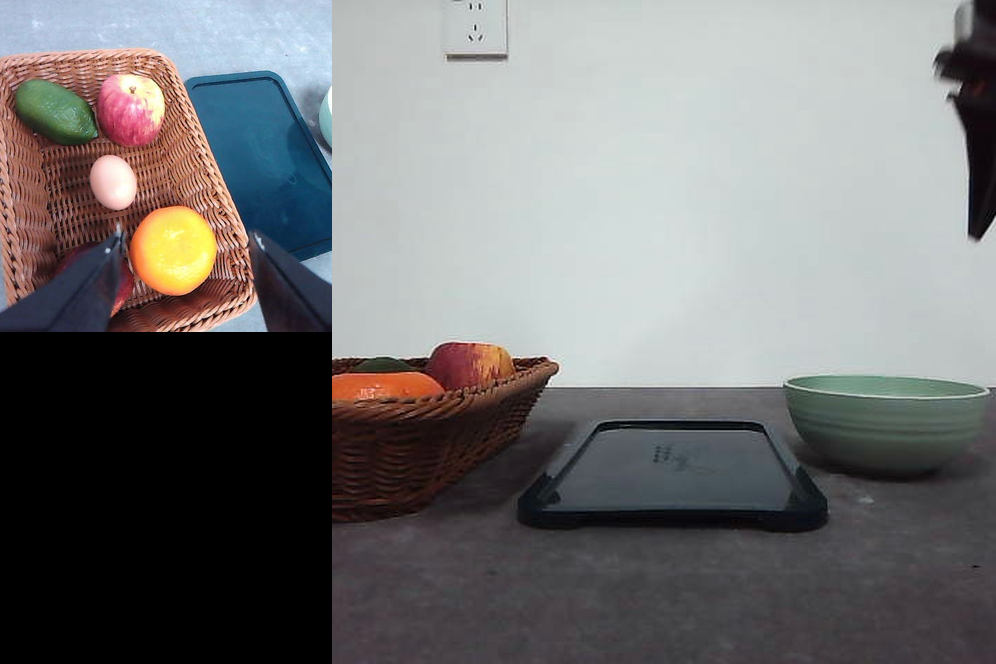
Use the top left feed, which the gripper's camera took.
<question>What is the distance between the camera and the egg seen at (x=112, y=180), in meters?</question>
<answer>0.299 m.</answer>
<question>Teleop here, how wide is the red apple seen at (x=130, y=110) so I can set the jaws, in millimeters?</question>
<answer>69 mm.</answer>
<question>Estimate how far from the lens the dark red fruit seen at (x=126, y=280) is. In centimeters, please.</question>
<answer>25.3 cm.</answer>
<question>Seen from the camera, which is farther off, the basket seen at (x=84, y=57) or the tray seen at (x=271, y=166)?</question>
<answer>The tray.</answer>
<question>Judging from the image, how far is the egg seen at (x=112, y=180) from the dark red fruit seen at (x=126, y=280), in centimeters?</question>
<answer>9.2 cm.</answer>
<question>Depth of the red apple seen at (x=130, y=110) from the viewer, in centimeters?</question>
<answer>30.7 cm.</answer>
